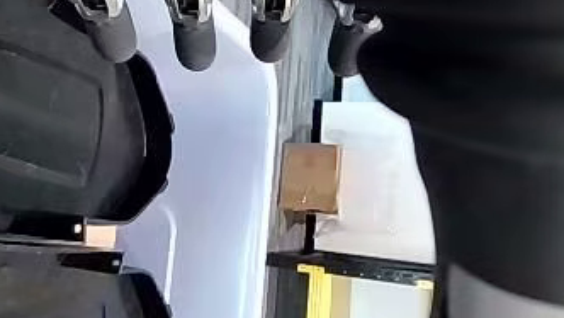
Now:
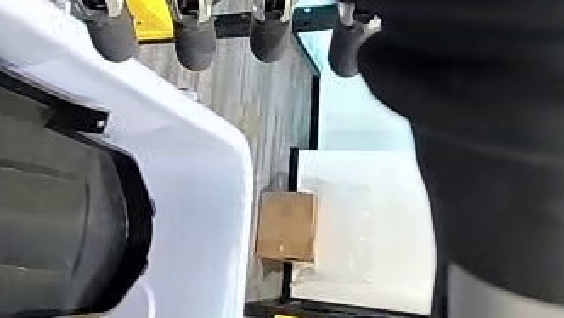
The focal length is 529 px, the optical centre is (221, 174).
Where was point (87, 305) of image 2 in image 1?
[103, 214]
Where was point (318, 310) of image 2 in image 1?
[341, 260]
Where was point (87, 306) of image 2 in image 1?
[103, 215]
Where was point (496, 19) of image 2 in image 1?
on the gripper
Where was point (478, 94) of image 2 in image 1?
on the gripper
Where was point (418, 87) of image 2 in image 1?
on the gripper
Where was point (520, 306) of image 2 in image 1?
on the gripper
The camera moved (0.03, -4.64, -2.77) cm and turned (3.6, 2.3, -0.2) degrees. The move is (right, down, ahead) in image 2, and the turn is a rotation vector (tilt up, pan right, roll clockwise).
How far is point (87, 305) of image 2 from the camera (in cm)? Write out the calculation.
In image 1: (103, 214)
Lens distortion: small
With the camera's turn undone = (103, 214) rotated by (-3.6, -2.3, 0.2) degrees = (79, 248)
Disparity in y = 248 - 305 = -57 px
Pixels from centre = 248 - 174 = 74 px
Depth = (focal length * move down - pixels from centre * move ahead) / disparity = (529 * (-4.64) - 74 * (-2.77)) / (-57) = (-2454.56 - (-204.98)) / (-57) = -2249.58 / (-57) = 39.5 cm
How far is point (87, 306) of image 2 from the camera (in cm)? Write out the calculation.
In image 1: (103, 215)
Lens distortion: small
With the camera's turn undone = (103, 215) rotated by (-3.6, -2.3, 0.2) degrees = (79, 249)
Disparity in y = 249 - 306 = -57 px
Pixels from centre = 249 - 174 = 75 px
Depth = (focal length * move down - pixels from centre * move ahead) / disparity = (529 * (-4.64) - 75 * (-2.77)) / (-57) = (-2454.56 - (-207.75)) / (-57) = -2246.81 / (-57) = 39.4 cm
